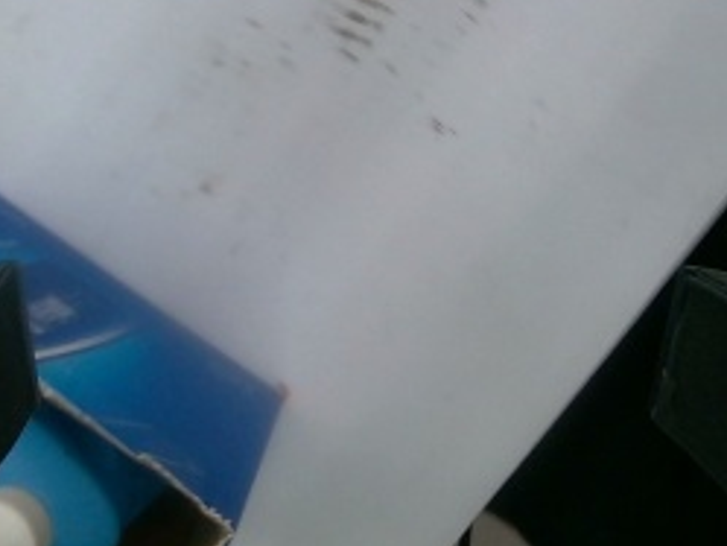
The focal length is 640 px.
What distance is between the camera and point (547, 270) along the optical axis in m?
0.397

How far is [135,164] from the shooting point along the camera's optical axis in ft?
1.248

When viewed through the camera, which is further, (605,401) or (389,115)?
(605,401)

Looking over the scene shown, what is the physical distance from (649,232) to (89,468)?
33.2 cm

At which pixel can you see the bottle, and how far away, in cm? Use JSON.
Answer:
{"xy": [56, 524], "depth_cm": 23.4}

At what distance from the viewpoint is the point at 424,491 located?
0.411 meters

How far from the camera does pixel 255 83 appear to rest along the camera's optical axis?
377 mm

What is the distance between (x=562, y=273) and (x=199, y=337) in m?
0.225

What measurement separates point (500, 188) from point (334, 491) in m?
0.216

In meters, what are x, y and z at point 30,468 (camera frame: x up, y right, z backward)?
(-0.076, -0.129, -0.232)

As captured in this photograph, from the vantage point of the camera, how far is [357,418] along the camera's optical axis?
1.325 feet

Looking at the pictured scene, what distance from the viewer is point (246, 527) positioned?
41.1 centimetres

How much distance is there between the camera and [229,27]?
37.3cm

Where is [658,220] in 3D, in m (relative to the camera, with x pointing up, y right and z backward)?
(0.031, 0.170, -0.395)

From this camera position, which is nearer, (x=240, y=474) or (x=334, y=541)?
(x=240, y=474)

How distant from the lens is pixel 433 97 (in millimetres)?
382

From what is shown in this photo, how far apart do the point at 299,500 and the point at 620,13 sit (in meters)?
0.352

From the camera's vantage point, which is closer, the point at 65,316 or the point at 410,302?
the point at 65,316
